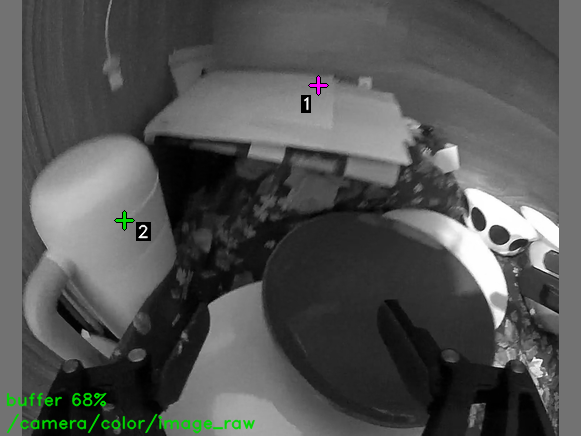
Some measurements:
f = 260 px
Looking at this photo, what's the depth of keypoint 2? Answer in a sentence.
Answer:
I'd estimate 10.2 centimeters.
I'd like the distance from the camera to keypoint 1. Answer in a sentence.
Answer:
It's about 23.5 centimeters away.
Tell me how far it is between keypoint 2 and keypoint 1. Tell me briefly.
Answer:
Somewhere around 21.7 centimeters.
